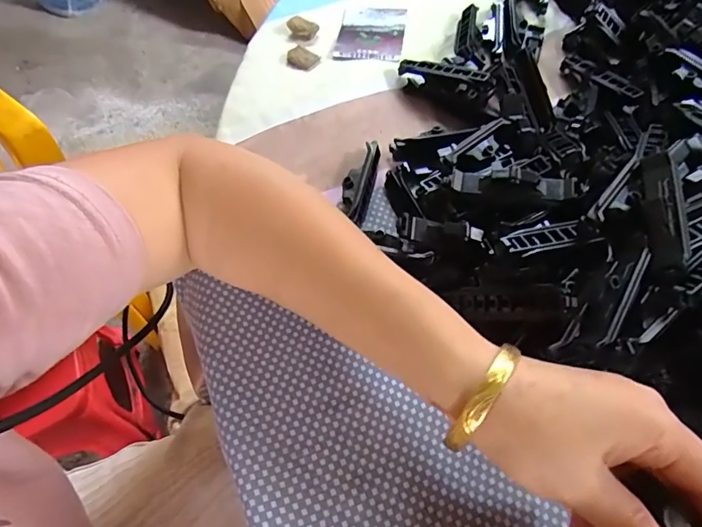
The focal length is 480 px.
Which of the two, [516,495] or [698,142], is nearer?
[516,495]

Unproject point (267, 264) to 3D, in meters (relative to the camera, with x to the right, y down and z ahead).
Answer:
(-0.046, 0.000, 0.265)

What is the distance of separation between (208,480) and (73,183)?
19.7cm

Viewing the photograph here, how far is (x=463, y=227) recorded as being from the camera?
30.0cm

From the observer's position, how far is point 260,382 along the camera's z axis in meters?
0.279

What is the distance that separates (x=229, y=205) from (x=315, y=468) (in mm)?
147

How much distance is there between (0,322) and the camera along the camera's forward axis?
0.189 m

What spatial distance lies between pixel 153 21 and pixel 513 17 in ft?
6.283

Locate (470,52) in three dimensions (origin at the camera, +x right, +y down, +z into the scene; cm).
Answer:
(10.4, -18.6, 42.7)

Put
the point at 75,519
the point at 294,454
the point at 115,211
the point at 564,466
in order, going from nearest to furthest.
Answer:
the point at 564,466 < the point at 115,211 < the point at 294,454 < the point at 75,519

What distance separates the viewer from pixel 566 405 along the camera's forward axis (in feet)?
0.631

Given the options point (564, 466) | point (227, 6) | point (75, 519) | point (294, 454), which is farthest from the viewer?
point (227, 6)

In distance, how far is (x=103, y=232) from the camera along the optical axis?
0.753 ft

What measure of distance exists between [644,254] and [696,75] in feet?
0.630

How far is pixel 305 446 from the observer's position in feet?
0.861

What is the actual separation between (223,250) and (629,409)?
0.683ft

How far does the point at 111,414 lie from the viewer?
820 millimetres

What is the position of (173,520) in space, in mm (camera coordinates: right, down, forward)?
(-112, 162, 302)

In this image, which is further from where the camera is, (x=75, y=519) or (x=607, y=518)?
(x=75, y=519)

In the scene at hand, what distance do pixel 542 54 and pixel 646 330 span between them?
301 millimetres

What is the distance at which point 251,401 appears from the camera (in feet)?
0.898

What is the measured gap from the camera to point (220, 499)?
0.973ft
